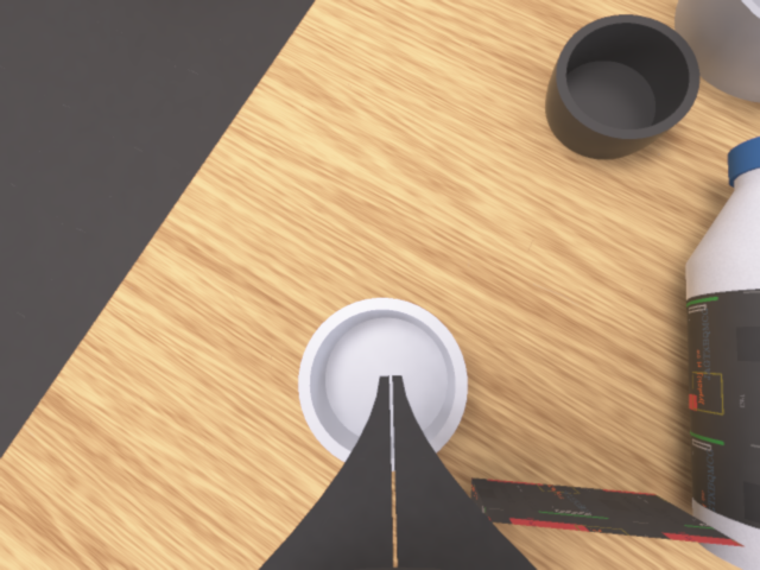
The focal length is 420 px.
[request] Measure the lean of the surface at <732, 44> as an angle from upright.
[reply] 11 deg
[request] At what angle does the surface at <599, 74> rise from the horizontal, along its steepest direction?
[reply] 0 deg
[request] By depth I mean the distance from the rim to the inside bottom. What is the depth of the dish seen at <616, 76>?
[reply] 1 inch
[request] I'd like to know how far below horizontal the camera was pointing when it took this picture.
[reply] 80 deg
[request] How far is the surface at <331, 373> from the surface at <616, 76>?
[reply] 8 inches
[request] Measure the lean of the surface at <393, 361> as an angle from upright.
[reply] 90 deg
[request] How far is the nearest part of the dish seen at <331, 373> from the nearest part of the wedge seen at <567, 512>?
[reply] 1 inch
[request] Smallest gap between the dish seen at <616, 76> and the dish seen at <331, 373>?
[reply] 4 inches
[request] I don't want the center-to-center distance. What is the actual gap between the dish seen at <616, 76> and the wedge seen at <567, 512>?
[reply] 6 inches
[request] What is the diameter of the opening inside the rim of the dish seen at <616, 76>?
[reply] 2 inches
